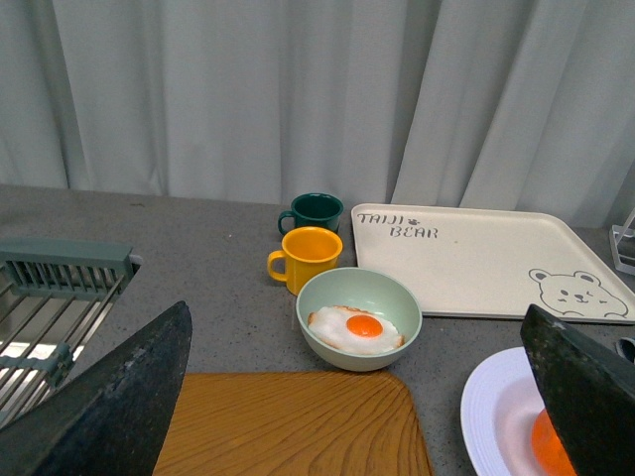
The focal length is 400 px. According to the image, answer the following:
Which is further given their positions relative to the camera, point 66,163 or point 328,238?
point 66,163

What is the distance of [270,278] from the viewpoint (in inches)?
21.56

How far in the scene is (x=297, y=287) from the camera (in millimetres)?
504

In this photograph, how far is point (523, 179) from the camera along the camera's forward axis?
0.67 meters

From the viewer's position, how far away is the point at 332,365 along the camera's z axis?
42.7 cm

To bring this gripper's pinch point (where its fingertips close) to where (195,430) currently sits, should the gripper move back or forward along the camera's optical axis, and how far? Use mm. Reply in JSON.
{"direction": "forward", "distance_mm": 239}

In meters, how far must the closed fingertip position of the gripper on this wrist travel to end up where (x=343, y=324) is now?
0.35

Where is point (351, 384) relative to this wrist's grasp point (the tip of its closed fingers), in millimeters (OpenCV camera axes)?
(24, 121, 290)

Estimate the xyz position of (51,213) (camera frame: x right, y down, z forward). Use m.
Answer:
(-0.452, -0.051, 0.667)

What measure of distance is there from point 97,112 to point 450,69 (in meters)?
0.56

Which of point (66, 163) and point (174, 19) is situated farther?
point (66, 163)

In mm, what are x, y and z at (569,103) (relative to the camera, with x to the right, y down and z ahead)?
(386, -215, 601)

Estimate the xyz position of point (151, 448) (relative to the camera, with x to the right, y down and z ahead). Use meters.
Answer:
(-0.034, 0.043, 0.081)

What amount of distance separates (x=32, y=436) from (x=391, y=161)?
2.174 ft

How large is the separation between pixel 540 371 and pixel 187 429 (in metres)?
0.33

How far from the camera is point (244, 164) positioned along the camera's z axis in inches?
26.87

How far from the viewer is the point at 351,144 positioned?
2.131 ft

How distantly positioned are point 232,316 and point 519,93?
1.699ft

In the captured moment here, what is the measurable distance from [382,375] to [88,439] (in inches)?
14.66

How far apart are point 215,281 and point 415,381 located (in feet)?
0.93

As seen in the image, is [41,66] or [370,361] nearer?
[370,361]

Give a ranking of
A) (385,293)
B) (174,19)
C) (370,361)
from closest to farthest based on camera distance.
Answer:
(370,361) < (385,293) < (174,19)

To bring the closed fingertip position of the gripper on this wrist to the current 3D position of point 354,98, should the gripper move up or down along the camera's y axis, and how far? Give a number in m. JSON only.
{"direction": "up", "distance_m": 0.241}

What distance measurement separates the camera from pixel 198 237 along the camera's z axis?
62.4 centimetres

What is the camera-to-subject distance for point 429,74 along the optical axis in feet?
1.88

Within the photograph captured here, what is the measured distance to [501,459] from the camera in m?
0.32

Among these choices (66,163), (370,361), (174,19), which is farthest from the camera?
(66,163)
